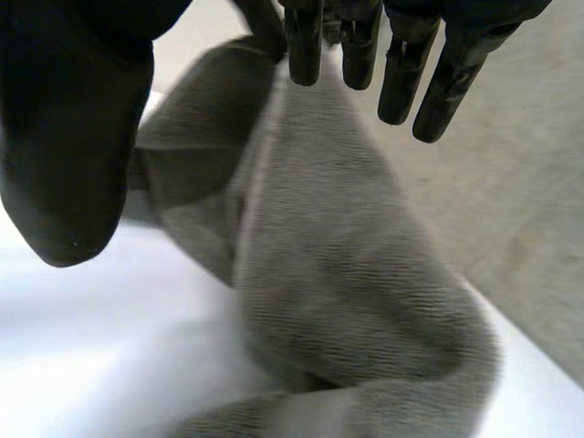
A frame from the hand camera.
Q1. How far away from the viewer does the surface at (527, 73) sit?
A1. 66.4 centimetres

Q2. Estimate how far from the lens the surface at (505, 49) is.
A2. 69.3 centimetres

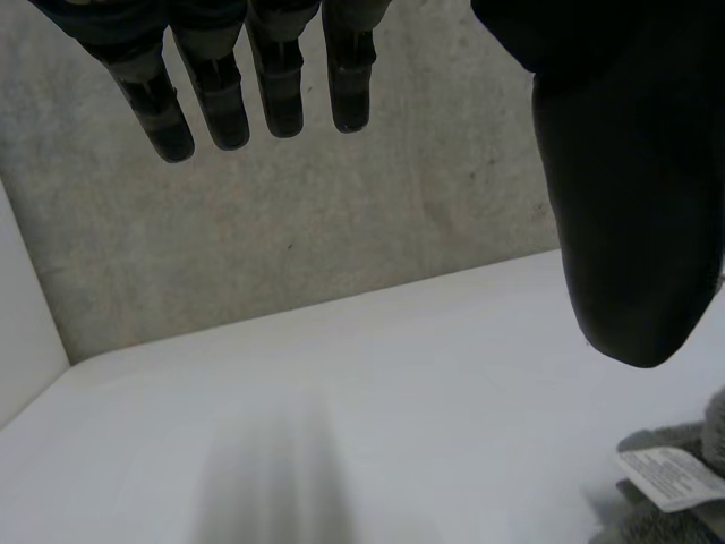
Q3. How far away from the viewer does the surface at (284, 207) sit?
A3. 67.6 centimetres

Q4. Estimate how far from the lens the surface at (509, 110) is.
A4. 70.7 centimetres

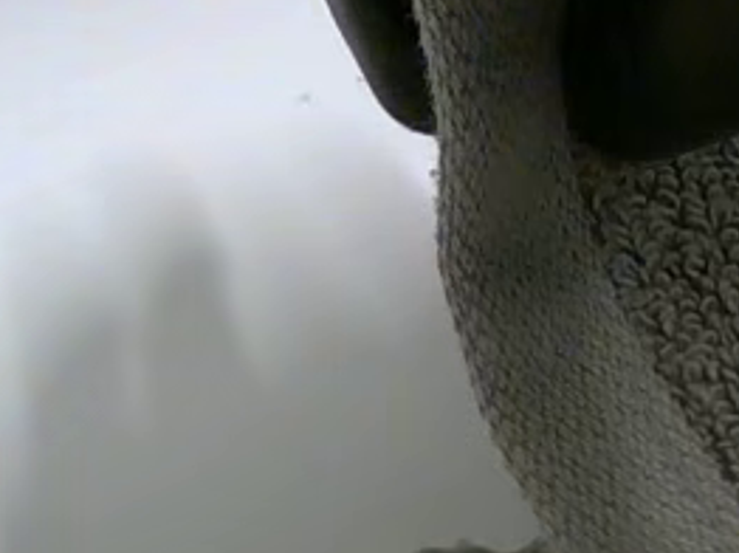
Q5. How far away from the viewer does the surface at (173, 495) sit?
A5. 18.6 centimetres

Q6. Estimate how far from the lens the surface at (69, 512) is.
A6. 19.0 centimetres

